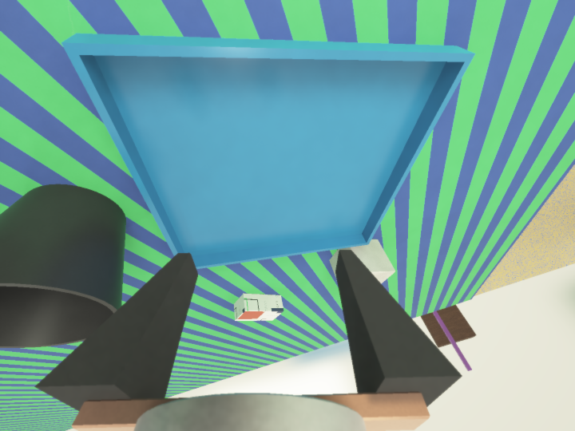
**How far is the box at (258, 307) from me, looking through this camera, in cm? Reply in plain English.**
Depth: 35.0 centimeters.

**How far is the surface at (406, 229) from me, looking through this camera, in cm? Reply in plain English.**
Depth: 31.3 centimeters.

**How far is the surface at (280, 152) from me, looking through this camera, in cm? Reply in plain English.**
Depth: 18.0 centimeters.

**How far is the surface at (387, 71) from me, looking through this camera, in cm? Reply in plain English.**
Depth: 15.2 centimeters.

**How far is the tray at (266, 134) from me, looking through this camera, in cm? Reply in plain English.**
Depth: 16.7 centimeters.

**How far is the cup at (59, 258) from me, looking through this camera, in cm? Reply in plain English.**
Depth: 12.8 centimeters.

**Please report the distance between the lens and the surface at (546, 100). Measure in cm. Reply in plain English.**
Somewhere near 20.1 centimeters.

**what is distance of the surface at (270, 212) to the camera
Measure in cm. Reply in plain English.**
It's roughly 22.9 centimeters from the lens.

